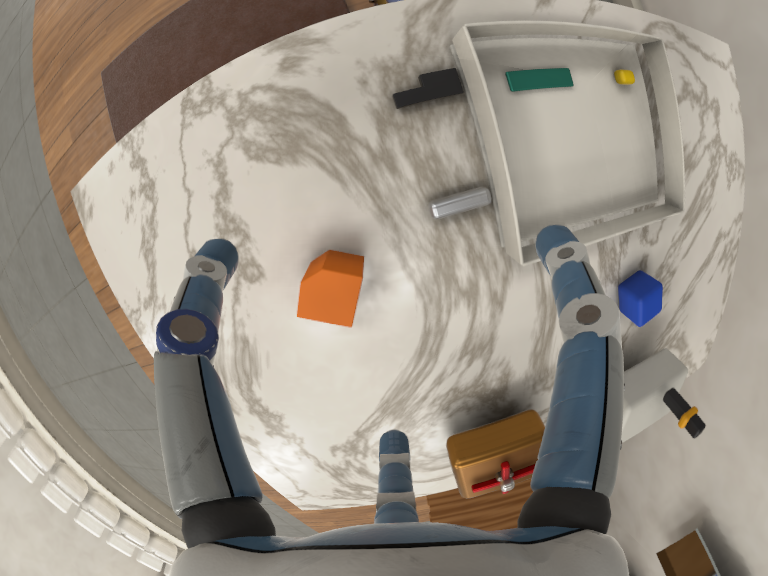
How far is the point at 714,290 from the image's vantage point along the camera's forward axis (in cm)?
29.5

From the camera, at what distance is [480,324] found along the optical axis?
0.29 m

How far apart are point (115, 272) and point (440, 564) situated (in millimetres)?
385

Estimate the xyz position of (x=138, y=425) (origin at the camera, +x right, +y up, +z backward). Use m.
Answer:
(-1.983, -1.111, -1.642)

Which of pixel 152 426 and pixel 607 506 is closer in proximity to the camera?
pixel 607 506

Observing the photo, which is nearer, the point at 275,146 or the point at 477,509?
the point at 275,146

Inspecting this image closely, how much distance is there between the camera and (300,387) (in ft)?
1.03

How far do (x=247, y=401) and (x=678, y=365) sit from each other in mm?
574

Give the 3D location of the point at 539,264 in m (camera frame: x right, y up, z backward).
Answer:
(0.150, 0.023, -0.261)

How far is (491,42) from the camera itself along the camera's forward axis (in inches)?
6.70

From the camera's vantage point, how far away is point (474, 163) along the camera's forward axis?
22.0 cm

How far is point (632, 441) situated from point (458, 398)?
2.62m

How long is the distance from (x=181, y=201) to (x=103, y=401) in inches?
106.37

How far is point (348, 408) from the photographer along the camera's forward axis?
330mm

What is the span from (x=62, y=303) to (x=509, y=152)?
2.46m

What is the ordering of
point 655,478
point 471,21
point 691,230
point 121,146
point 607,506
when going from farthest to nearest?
point 655,478, point 691,230, point 121,146, point 471,21, point 607,506

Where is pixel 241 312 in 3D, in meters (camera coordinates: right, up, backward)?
(-0.140, -0.024, -0.269)

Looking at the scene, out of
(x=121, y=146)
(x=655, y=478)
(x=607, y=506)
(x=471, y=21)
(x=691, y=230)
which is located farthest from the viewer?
(x=655, y=478)

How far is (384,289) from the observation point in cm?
26.5

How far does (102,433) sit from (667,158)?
3858 mm

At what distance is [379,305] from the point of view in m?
0.27

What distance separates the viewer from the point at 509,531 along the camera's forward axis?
0.109 ft

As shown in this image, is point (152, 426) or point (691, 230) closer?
point (691, 230)
